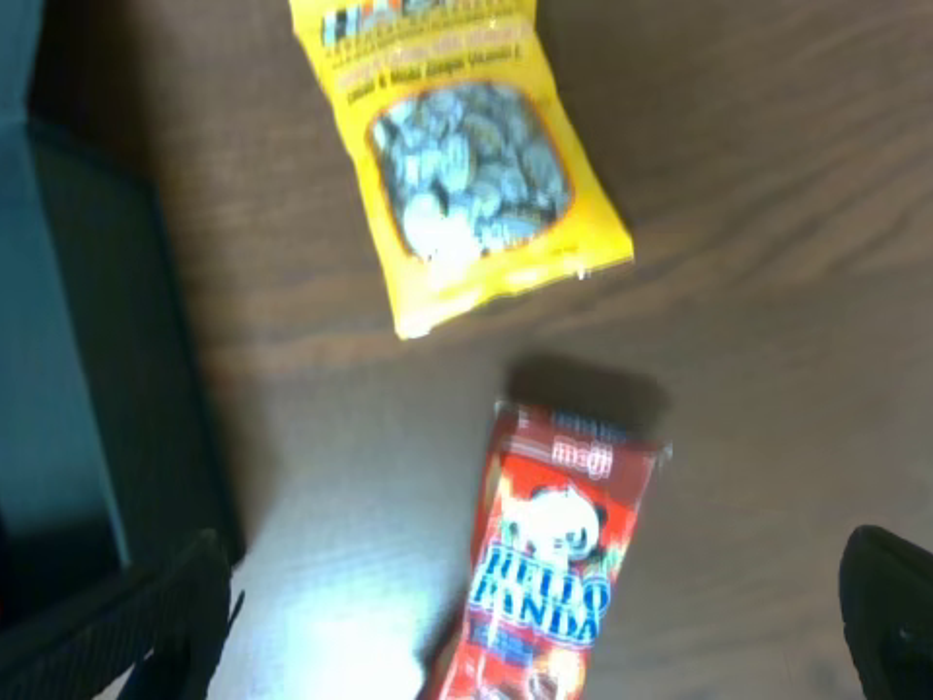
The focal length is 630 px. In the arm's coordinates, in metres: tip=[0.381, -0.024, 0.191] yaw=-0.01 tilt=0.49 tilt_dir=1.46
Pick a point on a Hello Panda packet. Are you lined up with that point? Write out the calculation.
Hello Panda packet: at (568, 469)
Where the gripper would land: (505, 458)
Gap right in the picture ≈ 0.025 m
Gap up in the picture ≈ -0.004 m
Picture right, in the arm's axes = (cos(yaw), sin(yaw)) = (cos(-0.01), sin(-0.01)) = (1.000, -0.010)
Picture up, in the arm's axes = (-sin(yaw), cos(yaw)) = (0.010, 1.000)
Move = gap right * picture right + gap up * picture up = 0.025 * (1.000, -0.010) + (-0.004) * (0.010, 1.000) = (0.025, -0.004) m
Target = tip + move = (0.381, -0.024) + (0.025, -0.004) = (0.406, -0.028) m
Distance to move = sqrt(0.025^2 + (-0.004)^2) = 0.025 m
Lined up (within 0.02 m)? 0.025 >= 0.02, so no
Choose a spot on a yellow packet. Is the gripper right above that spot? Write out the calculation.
Yellow packet: at (496, 222)
Where the gripper would land: (505, 458)
Gap right in the picture ≈ -0.005 m
Gap up in the picture ≈ 0.099 m
Picture right, in the arm's axes = (cos(yaw), sin(yaw)) = (cos(-0.01), sin(-0.01)) = (1.000, -0.010)
Picture up, in the arm's axes = (-sin(yaw), cos(yaw)) = (0.010, 1.000)
Move = gap right * picture right + gap up * picture up = -0.005 * (1.000, -0.010) + 0.099 * (0.010, 1.000) = (-0.004, 0.099) m
Target = tip + move = (0.381, -0.024) + (-0.004, 0.099) = (0.377, 0.075) m
Distance to move = sqrt((-0.004)^2 + 0.099^2) = 0.099 m
Lined up (within 0.02 m)? 0.099 >= 0.02, so no
